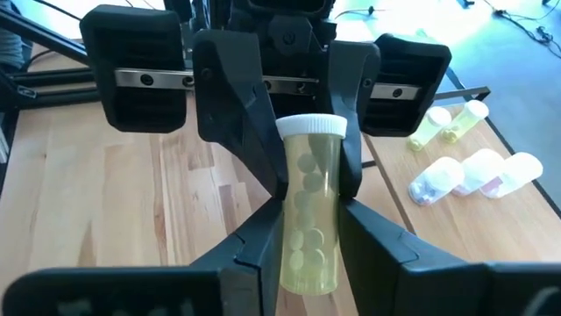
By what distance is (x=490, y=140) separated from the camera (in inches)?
15.88

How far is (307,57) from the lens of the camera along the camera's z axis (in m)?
0.147

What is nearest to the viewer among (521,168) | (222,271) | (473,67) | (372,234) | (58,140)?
(222,271)

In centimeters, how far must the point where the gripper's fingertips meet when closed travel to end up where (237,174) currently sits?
39.1

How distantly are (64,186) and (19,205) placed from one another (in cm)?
5.9

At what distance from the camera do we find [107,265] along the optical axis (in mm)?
391

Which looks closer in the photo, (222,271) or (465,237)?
(222,271)

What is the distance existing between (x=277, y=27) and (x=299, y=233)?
0.099 m

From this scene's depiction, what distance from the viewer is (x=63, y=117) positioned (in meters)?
0.500

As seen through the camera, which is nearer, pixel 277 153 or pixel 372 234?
pixel 372 234

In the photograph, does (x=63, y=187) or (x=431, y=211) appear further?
(x=63, y=187)

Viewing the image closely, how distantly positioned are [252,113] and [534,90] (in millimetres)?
2760

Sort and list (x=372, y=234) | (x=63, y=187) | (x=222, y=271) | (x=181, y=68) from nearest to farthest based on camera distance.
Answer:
1. (x=222, y=271)
2. (x=372, y=234)
3. (x=181, y=68)
4. (x=63, y=187)

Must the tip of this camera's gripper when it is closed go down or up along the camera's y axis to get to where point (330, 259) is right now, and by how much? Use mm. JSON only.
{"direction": "down", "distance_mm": 18}

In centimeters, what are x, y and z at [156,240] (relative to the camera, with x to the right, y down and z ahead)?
(-19.2, 12.1, 41.7)

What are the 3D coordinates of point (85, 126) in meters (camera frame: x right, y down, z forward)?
(-0.355, -0.054, 0.496)

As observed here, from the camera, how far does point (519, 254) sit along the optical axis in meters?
0.321

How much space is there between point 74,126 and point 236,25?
48.7 centimetres

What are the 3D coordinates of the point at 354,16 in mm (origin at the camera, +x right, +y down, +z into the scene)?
(559, -1159, 2316)

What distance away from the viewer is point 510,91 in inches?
81.02

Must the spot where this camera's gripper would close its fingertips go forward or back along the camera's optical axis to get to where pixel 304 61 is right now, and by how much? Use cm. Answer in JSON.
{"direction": "forward", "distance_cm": 3.9}

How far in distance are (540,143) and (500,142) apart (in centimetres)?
195.8

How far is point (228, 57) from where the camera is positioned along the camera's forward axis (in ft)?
0.407

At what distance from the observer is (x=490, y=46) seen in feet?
7.625

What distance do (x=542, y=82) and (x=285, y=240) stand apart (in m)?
2.909

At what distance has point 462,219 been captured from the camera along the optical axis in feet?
1.098

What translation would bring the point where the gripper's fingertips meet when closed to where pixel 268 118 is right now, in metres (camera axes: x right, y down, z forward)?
(-0.018, -0.034, 0.005)
